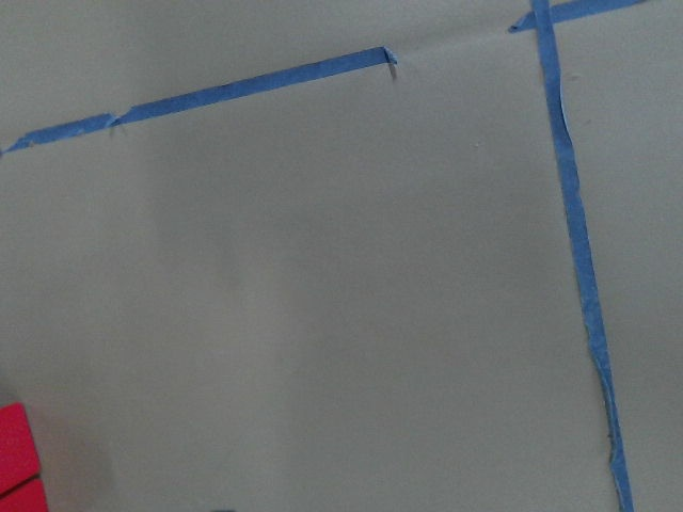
Estimate the real-world distance between pixel x=45, y=243 and pixel x=255, y=241. No need to be exact.
15 centimeters
Find the distance between pixel x=499, y=418 and the camera. No need to be exact.
29 centimeters
What depth would a depth sensor at the camera report for pixel x=143, y=180? No need to be exact.
32 centimeters
What distance is there between pixel x=143, y=180 and pixel x=499, y=418? No need to be exact.
27 centimeters
how far away is pixel x=1, y=445 from the camera in this shot
No need to be exact.
32 centimeters
Please report the distance between the lens and pixel x=203, y=177. No need to be exact.
32 centimeters
Report the depth value at pixel x=480, y=206. No need to be exact.
29 centimeters
Depth to pixel x=45, y=243, please. No need to be exact.
34 centimeters
